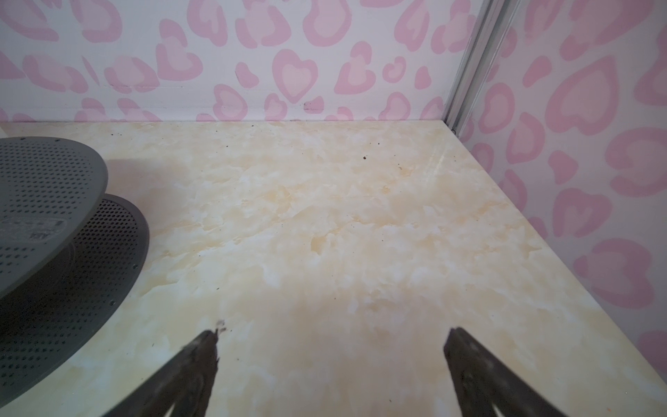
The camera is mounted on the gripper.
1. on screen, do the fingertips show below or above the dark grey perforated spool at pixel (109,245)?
Below
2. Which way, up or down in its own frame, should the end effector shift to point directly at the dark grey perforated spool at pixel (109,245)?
Down
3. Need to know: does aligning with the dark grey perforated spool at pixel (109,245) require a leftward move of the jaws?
Yes
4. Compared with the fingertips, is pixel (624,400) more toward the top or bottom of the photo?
Bottom
